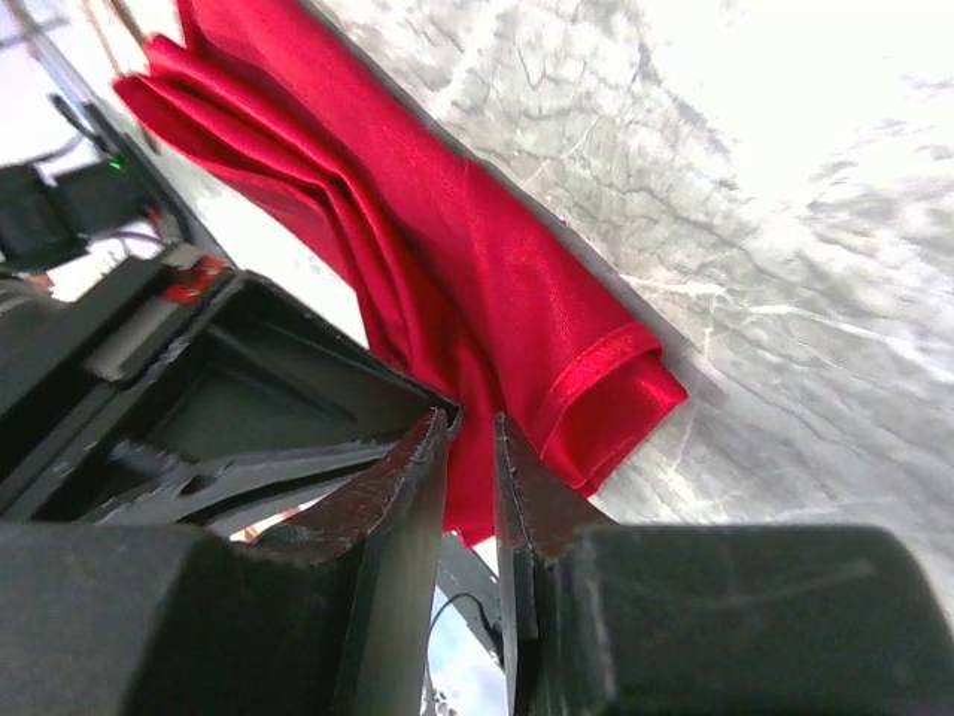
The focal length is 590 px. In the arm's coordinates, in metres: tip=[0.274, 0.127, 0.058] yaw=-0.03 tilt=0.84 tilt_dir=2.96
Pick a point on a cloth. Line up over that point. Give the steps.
Cloth: pixel (474, 302)
Spot straight below the gripper: (545, 374)
Offset right in the picture ≈ -0.039 m
Offset up in the picture ≈ -0.002 m
Picture right, in the arm's axes = (cos(yaw), sin(yaw)) = (cos(-0.03), sin(-0.03)) = (1.000, -0.030)
Picture up, in the arm's axes = (-sin(yaw), cos(yaw)) = (0.030, 1.000)
Move = offset right * picture right + offset up * picture up = -0.039 * (1.000, -0.030) + (-0.002) * (0.030, 1.000) = (-0.039, -0.001) m
Goal = tip + move = (0.274, 0.127) + (-0.039, -0.001) = (0.235, 0.126) m
Length of the move = sqrt((-0.039)^2 + (-0.001)^2) = 0.039 m
Lined up to begin with (within 0.02 m)? 0.039 >= 0.02, so no
